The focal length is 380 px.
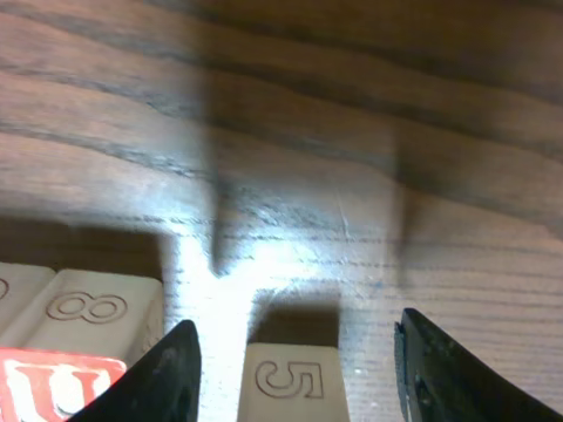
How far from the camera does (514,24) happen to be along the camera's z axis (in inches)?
3.25

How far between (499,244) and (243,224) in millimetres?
73

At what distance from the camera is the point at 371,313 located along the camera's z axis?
0.117m

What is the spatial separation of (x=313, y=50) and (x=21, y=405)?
10.8 cm

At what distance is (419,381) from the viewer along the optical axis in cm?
8.3

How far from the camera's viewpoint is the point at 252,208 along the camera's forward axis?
4.03 inches

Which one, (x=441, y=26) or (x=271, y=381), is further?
(x=271, y=381)

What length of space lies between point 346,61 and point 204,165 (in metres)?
0.043

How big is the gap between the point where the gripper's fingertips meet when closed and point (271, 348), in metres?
0.028

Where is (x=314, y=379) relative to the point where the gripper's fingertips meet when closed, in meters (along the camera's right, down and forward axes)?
(0.008, 0.015, 0.016)

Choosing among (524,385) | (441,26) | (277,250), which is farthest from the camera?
(524,385)

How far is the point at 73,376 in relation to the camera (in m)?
0.087

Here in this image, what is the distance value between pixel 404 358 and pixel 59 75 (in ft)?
0.347

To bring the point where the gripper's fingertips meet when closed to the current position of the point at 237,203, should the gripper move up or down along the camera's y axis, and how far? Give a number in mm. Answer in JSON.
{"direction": "up", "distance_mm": 36}

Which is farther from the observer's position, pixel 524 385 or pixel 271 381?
pixel 524 385

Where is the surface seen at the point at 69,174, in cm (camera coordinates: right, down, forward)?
(-5.4, -1.0, 9.9)

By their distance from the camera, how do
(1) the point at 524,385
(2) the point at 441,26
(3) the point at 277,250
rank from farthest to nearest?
(1) the point at 524,385 → (3) the point at 277,250 → (2) the point at 441,26

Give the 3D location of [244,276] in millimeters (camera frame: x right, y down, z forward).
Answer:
(-11, 19, 112)

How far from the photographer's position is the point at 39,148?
96mm

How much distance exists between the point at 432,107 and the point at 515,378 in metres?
0.102

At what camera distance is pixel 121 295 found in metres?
0.102

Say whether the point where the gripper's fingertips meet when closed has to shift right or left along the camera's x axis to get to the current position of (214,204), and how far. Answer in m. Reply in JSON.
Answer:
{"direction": "left", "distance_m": 0.020}

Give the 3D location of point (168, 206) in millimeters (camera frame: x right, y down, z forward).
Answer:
(-30, -1, 102)

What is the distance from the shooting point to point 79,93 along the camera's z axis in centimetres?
9.0

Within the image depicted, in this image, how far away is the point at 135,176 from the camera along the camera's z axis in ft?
0.323

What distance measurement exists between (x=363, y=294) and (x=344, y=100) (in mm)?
58

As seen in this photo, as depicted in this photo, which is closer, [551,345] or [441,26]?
[441,26]
